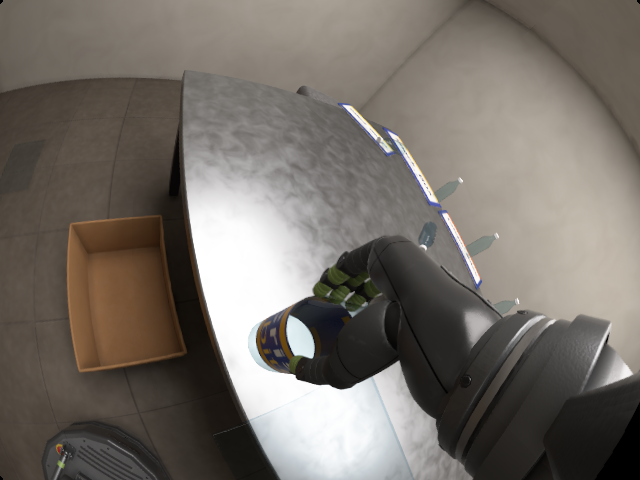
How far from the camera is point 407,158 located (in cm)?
134.8

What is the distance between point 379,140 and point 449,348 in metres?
1.219

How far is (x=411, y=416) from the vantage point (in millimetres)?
502

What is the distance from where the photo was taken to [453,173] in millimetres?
2111

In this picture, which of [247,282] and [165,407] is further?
[165,407]

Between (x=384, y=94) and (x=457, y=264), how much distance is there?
248.7 centimetres

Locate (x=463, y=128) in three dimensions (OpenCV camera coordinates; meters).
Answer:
(1.451, -1.127, 1.937)

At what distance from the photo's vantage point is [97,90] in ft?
3.451

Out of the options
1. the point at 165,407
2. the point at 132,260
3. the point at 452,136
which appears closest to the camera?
the point at 165,407

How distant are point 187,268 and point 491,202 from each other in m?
2.459

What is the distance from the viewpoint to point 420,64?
6.956ft

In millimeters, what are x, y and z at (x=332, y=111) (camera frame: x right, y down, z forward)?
(64, -654, 1098)

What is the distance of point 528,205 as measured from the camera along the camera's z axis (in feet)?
5.107

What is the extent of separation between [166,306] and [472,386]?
115.8 cm

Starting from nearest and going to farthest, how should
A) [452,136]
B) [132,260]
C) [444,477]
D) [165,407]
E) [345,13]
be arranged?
[444,477]
[165,407]
[132,260]
[345,13]
[452,136]

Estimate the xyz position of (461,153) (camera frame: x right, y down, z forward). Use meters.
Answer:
(1.422, -0.869, 2.008)

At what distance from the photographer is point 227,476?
638 mm

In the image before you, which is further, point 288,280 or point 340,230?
point 340,230

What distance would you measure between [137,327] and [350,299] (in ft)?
3.437

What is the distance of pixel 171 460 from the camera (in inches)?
21.97

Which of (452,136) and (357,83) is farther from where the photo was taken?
(357,83)

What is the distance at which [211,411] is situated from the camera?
0.789m

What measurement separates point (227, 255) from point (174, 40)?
211.5cm
